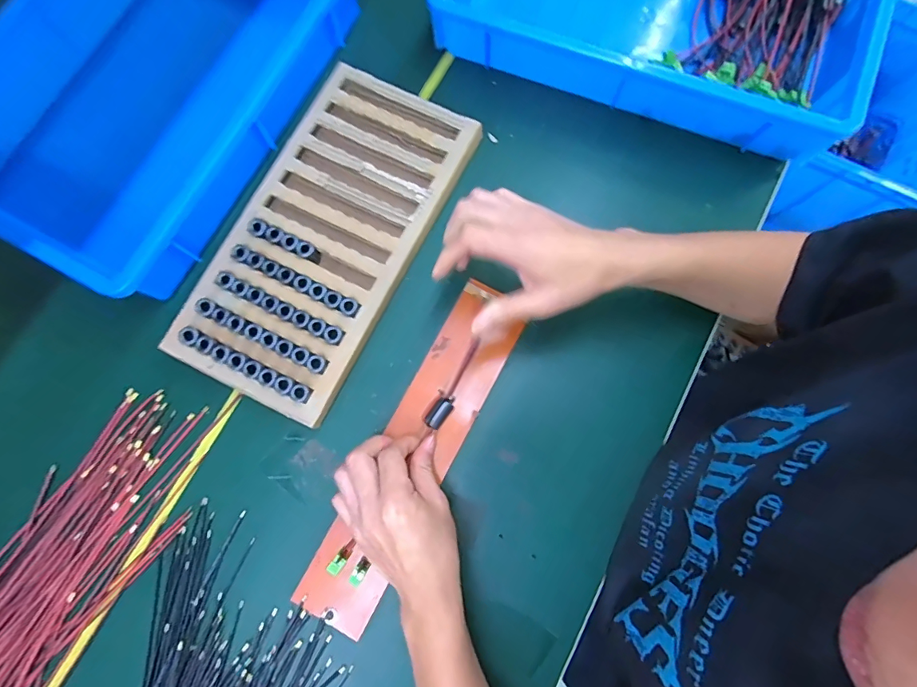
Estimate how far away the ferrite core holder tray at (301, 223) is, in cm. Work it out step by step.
Edge pixels: (407, 91), (238, 392)
True span: about 36.5 cm
Span in the image = sqrt((407 - 238)^2 + (392 - 91)^2) = 345 px
Focal length: about 450 px
Depth = focal length * true span / span in the image = 450 * 36.5 / 345 = 47.6 cm
